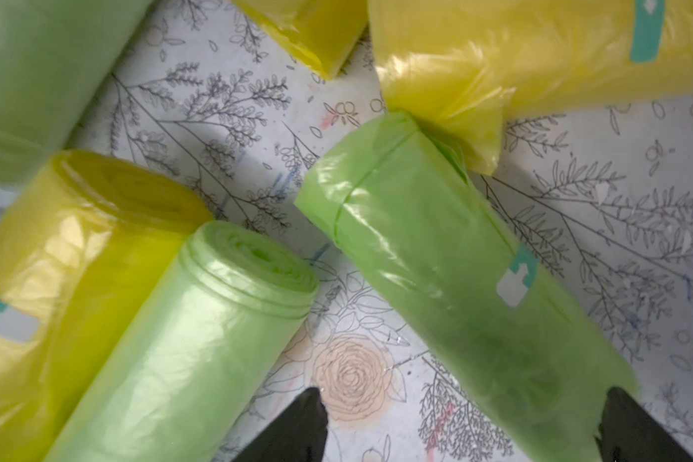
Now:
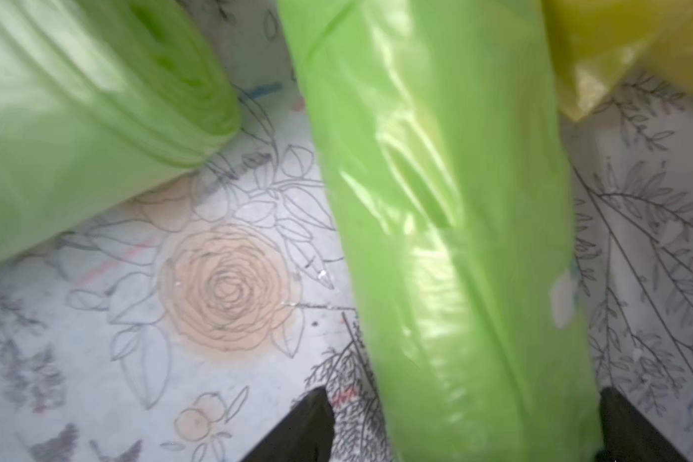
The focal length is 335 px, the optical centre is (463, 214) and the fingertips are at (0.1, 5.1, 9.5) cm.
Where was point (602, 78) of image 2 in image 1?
[490, 145]
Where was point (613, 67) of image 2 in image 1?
[493, 138]
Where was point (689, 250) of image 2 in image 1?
[622, 195]
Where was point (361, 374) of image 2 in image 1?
[452, 391]
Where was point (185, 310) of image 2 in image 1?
[332, 403]
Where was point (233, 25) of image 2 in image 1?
[290, 227]
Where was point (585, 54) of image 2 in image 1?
[473, 140]
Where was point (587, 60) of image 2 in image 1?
[477, 142]
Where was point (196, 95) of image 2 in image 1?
[294, 277]
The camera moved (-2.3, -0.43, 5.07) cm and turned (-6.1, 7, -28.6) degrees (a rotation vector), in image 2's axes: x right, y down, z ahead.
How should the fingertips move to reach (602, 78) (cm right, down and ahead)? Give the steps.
Same point in image 1: (490, 145)
Lens distortion: small
Without the rotation = (490, 145) rotated by (6.1, -7, 28.6) degrees = (490, 121)
Shift in x = 490 - 602 = -112 px
Pixels from centre = 490 - 463 = 27 px
Depth = (focal length * move right - pixels from centre * move ahead) / shift = (335 * (-2.3) - 27 * 5.07) / (-112) = (-770.5 - 136.89) / (-112) = -907.39 / (-112) = 8.1 cm
Right of the camera: about 3.4 cm
Down from the camera: about -3.1 cm
Offset = (right, down, depth) - fingertips = (3.4, -3.1, 8.1) - (0.1, 5.1, 9.5) = (3.3, -8.2, -1.4) cm
Would closing now pinch that exact spot? no
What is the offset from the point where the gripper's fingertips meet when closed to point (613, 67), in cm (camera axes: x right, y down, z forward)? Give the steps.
Same point in image 1: (493, 138)
Lens distortion: small
Without the rotation = (493, 138) rotated by (6.1, -7, 28.6) degrees = (496, 116)
Shift in x = 496 - 613 = -117 px
Pixels from centre = 496 - 463 = 33 px
Depth = (focal length * move right - pixels from centre * move ahead) / shift = (335 * (-2.3) - 33 * 5.07) / (-117) = (-770.5 - 167.31) / (-117) = -937.81 / (-117) = 8.0 cm
Right of the camera: about 3.6 cm
Down from the camera: about -3.3 cm
Offset = (right, down, depth) - fingertips = (3.6, -3.3, 8.0) - (0.1, 5.1, 9.5) = (3.5, -8.4, -1.5) cm
Would closing now pinch that exact spot? no
